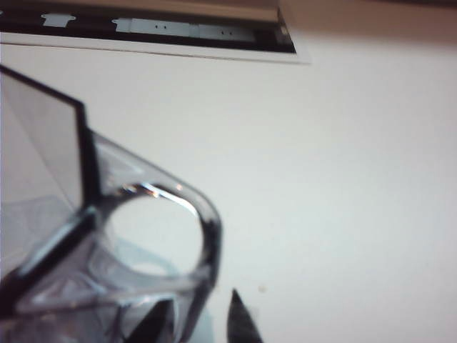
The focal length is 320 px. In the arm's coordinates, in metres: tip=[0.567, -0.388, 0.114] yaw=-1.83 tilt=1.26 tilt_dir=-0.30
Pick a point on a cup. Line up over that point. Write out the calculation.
Cup: pixel (107, 279)
Going straight down, the gripper lands: below the image
Error right in the image ≈ -0.046 m
Error up in the image ≈ 0.036 m
Image right, in the arm's axes = (cos(yaw), sin(yaw)) = (cos(-1.83), sin(-1.83)) = (-0.256, -0.967)
Image up, in the arm's axes = (-sin(yaw), cos(yaw)) = (0.967, -0.256)
Move = error right * image right + error up * image up = -0.046 * (-0.256, -0.967) + 0.036 * (0.967, -0.256) = (0.047, 0.035) m
Target = tip + move = (0.567, -0.388) + (0.047, 0.035) = (0.614, -0.353) m
Distance to move = sqrt(0.047^2 + 0.035^2) = 0.059 m
Already lined up (within 0.02 m)? 0.059 >= 0.02, so no
